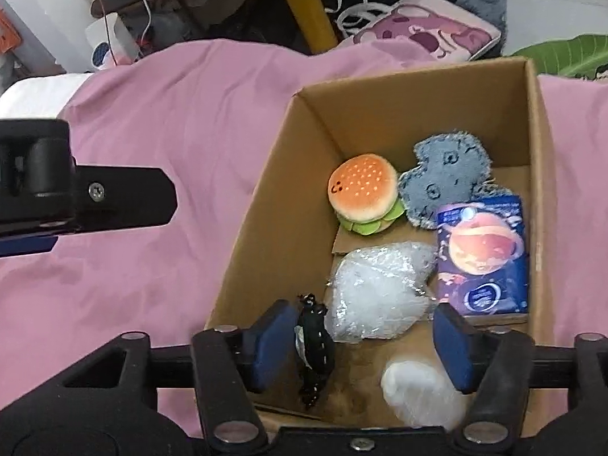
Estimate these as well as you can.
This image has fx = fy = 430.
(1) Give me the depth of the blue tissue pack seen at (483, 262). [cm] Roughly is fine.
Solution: 23 cm
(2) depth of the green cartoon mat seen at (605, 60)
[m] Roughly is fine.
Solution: 0.89 m
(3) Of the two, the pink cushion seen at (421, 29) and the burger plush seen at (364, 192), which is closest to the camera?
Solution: The burger plush
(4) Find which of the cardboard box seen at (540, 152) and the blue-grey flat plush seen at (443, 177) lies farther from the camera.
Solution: The blue-grey flat plush
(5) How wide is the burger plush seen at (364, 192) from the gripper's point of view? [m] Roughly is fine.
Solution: 0.05 m
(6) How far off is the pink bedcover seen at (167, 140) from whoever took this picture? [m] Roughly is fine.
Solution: 0.43 m
